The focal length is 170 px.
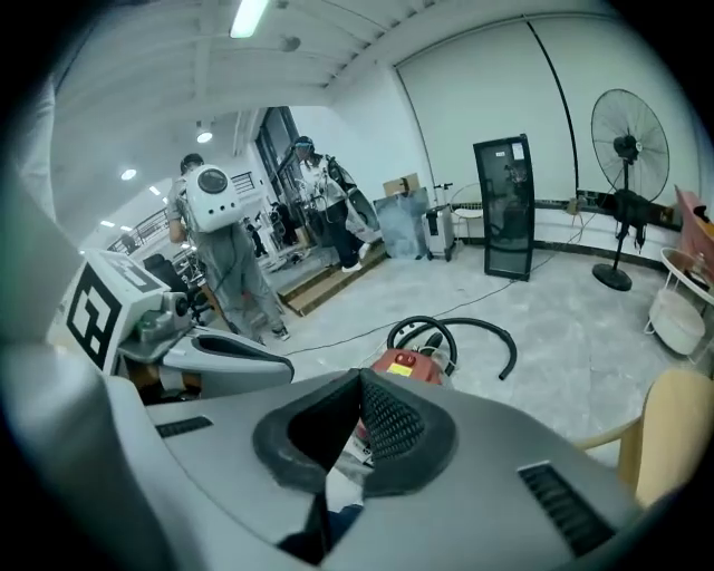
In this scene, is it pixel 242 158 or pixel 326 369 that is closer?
pixel 326 369

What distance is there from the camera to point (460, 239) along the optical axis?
1953 mm

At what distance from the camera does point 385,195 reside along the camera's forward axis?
2396 mm

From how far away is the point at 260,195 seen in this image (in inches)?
229.90

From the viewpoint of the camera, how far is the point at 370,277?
6.506ft

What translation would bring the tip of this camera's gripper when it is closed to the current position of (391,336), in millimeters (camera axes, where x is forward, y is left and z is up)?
(723, -162, -201)

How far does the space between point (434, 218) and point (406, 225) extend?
1.275ft

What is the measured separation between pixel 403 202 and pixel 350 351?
5.283ft

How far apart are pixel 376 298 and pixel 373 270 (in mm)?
648

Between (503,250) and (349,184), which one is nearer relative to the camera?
(503,250)

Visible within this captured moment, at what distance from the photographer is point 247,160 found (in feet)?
16.915

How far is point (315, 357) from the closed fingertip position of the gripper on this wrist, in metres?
1.174

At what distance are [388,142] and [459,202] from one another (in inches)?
49.45

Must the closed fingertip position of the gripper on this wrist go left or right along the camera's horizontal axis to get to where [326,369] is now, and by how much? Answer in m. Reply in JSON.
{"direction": "left", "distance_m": 0.215}

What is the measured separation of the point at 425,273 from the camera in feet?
5.412

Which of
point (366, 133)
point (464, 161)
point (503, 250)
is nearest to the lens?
point (503, 250)

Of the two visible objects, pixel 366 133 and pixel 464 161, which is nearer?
pixel 464 161

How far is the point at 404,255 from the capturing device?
213.7 centimetres

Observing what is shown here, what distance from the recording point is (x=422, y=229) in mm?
1909

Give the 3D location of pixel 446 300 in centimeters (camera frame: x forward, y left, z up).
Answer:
(121.0, -66.4, -10.8)

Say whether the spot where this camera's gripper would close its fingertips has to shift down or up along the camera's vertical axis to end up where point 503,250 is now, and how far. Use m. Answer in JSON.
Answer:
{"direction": "up", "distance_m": 0.341}

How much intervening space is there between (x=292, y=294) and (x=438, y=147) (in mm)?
2594

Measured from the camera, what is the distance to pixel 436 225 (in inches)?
61.89

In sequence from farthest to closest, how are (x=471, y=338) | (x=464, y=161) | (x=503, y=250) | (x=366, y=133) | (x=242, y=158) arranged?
(x=242, y=158) → (x=366, y=133) → (x=464, y=161) → (x=503, y=250) → (x=471, y=338)

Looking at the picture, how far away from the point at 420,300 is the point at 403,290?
0.237 meters

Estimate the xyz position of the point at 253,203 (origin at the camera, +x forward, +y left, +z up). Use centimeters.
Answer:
(577.0, 435.9, 339.1)

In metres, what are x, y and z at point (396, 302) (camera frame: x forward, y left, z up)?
(1.396, -0.304, -0.138)
